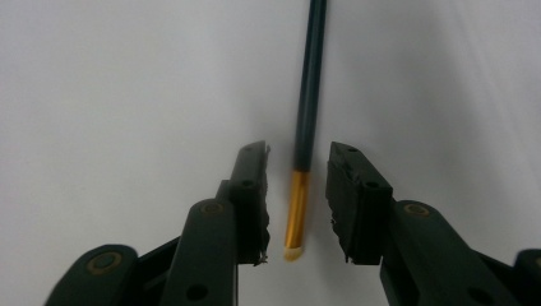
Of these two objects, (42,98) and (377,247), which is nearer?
(377,247)

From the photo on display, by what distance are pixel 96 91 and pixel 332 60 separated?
0.338ft

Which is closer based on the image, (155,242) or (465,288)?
(465,288)

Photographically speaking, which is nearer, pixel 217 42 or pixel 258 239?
pixel 258 239

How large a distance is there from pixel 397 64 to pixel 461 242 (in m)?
0.079

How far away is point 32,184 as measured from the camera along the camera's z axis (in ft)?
0.428

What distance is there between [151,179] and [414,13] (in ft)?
0.433

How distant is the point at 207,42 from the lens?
115 millimetres

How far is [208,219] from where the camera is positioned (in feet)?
0.216

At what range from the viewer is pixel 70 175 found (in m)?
0.129

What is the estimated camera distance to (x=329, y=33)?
0.369ft

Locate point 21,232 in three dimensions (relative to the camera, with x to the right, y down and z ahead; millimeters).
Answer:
(-122, 39, 135)

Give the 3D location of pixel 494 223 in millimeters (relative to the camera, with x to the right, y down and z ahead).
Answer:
(100, 32, 122)

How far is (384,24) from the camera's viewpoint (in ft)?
0.363

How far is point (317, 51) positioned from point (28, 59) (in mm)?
125

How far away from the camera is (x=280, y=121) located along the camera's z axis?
12.0 centimetres

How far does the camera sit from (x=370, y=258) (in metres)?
0.076
